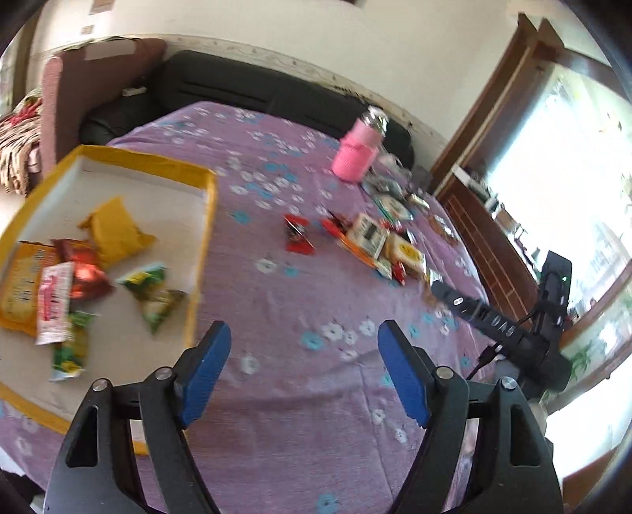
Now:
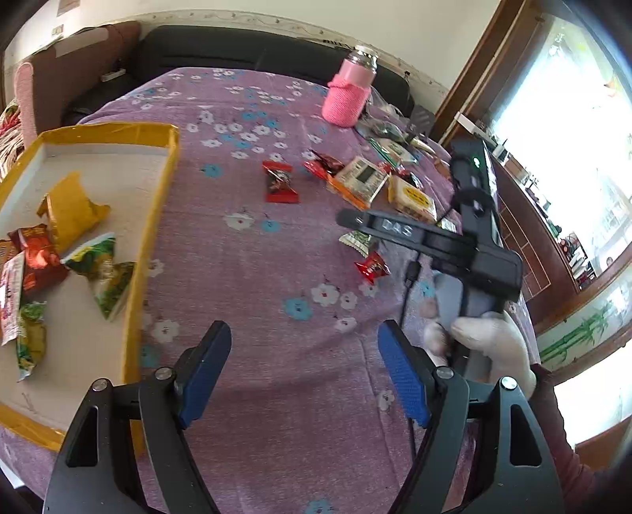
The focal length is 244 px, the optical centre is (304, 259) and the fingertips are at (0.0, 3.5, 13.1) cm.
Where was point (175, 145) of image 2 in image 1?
[215, 191]
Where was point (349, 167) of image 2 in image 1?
[357, 226]
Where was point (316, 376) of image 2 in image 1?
[325, 393]
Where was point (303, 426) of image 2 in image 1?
[315, 432]
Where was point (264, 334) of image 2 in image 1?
[286, 359]
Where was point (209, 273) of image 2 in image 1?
[242, 306]
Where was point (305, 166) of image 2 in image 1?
[320, 222]
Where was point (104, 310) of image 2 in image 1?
[152, 328]
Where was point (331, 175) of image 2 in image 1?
[343, 233]
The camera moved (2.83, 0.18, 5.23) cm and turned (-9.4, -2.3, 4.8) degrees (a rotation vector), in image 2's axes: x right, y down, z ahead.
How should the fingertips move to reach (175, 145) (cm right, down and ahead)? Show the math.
Same point in image 1: (215, 191)
Lens distortion: too large to triangulate
Depth ~ 20.8 cm
Right of the camera ~ -13.3 cm
Down from the camera ~ -11.8 cm
Offset = (right, down, depth) - fingertips = (-13.3, -11.8, 20.8) - (0.0, 3.5, 13.1) = (-13.3, -15.3, 7.7) cm
Would closing now pinch that exact spot? no
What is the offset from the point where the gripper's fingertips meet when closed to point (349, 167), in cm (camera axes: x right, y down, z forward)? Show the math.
Same point in image 1: (357, 226)
Lens distortion: too large to triangulate
Depth ~ 31.9 cm
Right of the camera ~ 6.4 cm
Down from the camera ~ -12.7 cm
Offset = (right, down, depth) - fingertips = (6.4, -12.7, 31.9) - (0.0, 3.5, 13.1) = (6.4, -16.2, 18.8) cm
Would closing now pinch that exact spot? no
